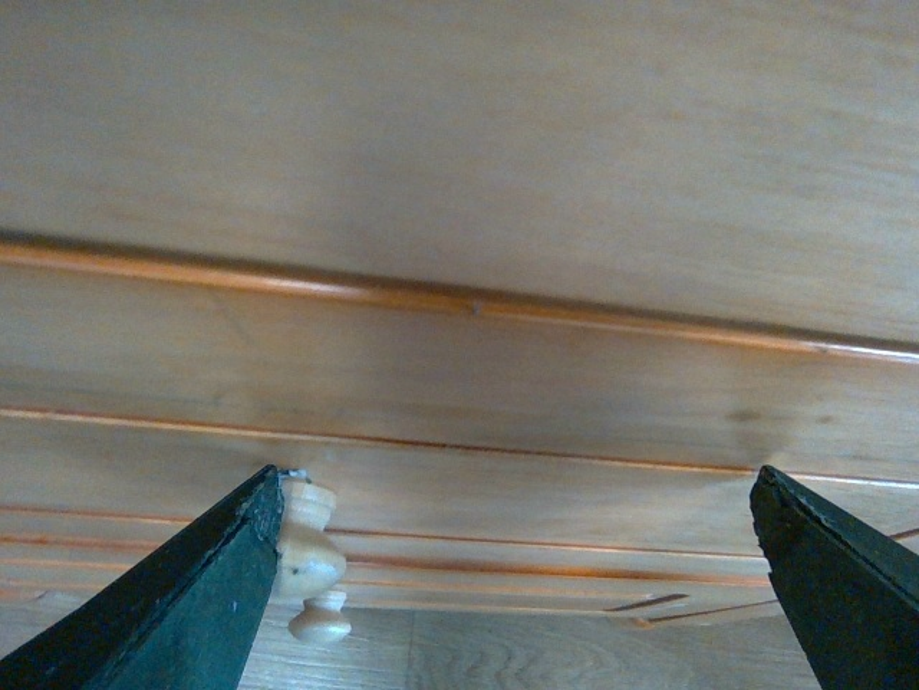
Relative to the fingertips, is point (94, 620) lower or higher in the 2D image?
lower
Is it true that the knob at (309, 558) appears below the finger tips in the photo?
yes
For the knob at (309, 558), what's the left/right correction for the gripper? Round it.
left: 4 centimetres
